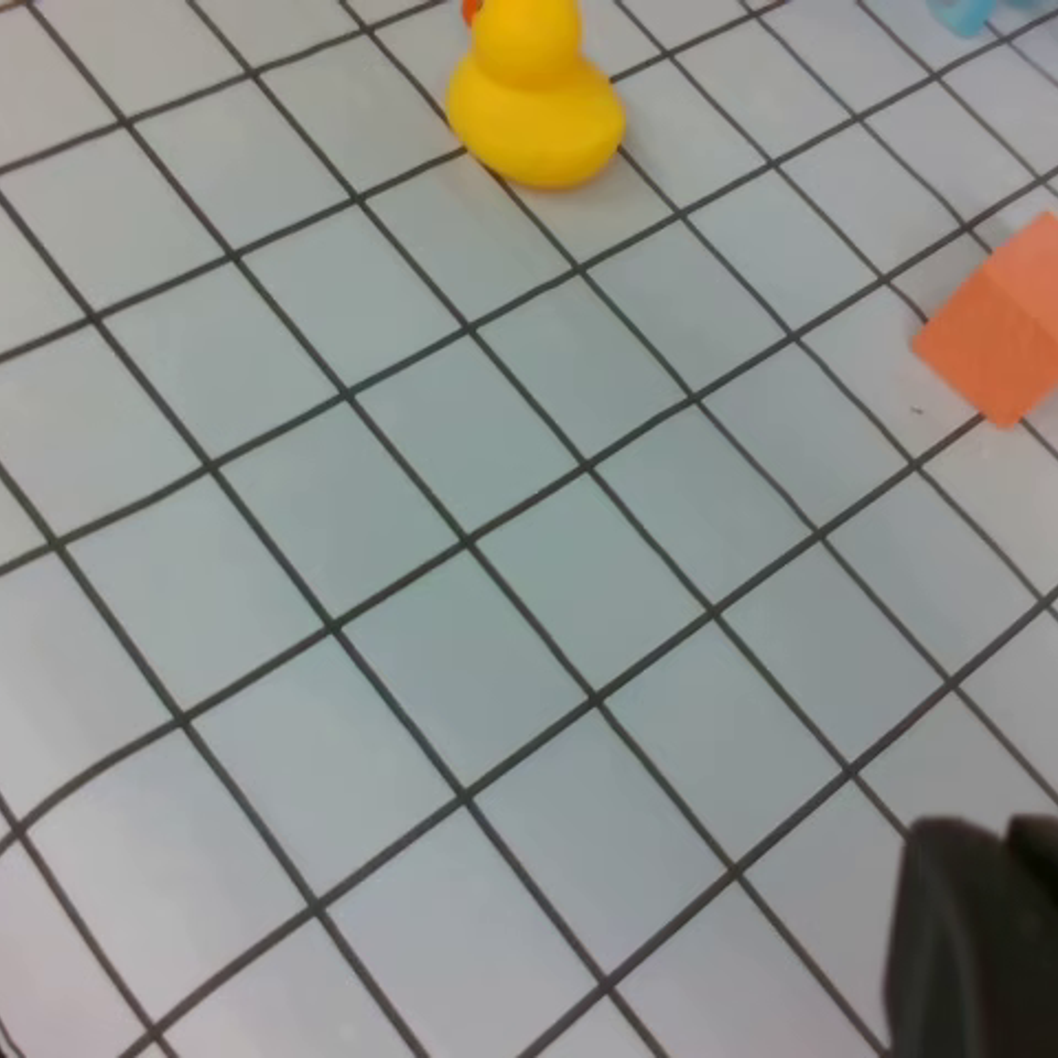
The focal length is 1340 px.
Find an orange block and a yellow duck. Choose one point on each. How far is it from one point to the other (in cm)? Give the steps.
Orange block: pixel (1032, 314), depth ≈ 34.8 cm
Yellow duck: pixel (538, 115), depth ≈ 35.9 cm
Difference in the image plane ≈ 13.8 cm
Depth difference = 35.9 - 34.8 = 1.1 cm
Straight-line distance = √(difference in the image plane² + depth difference²) = √(13.8² + 1.1²) = 13.8 cm
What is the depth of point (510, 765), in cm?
29.4
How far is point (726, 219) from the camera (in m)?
0.39
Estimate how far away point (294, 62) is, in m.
0.37
